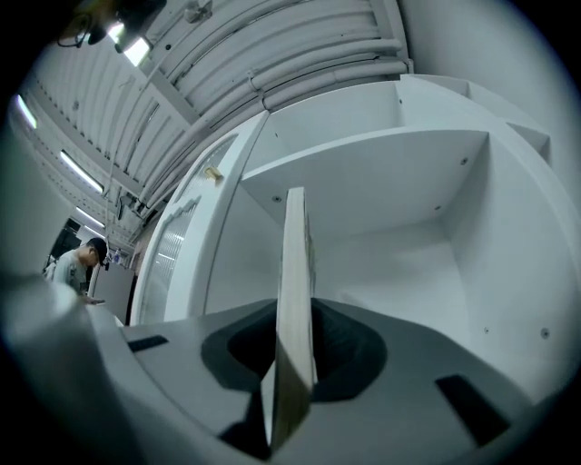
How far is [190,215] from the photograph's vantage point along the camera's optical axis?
19.3 cm

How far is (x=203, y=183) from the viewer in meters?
0.216

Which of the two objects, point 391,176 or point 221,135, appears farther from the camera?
point 221,135

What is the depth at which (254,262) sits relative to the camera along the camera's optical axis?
7.29 inches

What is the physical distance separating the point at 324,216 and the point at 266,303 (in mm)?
204

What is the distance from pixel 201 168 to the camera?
0.347 m

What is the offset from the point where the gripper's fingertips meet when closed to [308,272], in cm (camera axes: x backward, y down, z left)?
(1.8, -2.6, -1.7)

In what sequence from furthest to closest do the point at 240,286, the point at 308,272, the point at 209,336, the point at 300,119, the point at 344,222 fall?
the point at 300,119
the point at 344,222
the point at 240,286
the point at 308,272
the point at 209,336

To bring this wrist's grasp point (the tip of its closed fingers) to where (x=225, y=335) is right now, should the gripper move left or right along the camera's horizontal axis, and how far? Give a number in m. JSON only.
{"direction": "left", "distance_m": 0.024}

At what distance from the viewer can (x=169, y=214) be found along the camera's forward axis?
0.247m

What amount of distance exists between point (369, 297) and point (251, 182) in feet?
1.014

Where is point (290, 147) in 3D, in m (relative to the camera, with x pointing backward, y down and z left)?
(-0.431, -0.293, 0.009)

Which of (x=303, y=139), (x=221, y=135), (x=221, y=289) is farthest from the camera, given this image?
(x=221, y=135)

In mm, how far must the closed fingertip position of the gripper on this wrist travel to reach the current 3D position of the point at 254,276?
85

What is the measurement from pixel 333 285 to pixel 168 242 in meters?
0.346

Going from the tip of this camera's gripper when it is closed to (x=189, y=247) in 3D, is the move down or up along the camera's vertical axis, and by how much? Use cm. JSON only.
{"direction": "up", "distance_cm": 3.6}

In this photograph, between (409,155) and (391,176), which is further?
(391,176)

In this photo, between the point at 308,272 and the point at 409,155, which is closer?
the point at 308,272

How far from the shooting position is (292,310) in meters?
0.078

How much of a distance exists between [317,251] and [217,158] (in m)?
0.376

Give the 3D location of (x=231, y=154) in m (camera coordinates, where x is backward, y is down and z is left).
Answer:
(-0.218, -0.140, 0.110)

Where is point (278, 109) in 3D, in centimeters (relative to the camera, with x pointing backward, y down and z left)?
(-77.1, -86.2, 10.1)

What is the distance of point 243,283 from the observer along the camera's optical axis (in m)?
0.158

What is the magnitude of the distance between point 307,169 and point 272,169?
0.046m

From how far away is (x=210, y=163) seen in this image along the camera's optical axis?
34.3 centimetres

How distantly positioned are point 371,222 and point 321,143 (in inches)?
12.75

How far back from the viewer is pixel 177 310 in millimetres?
98
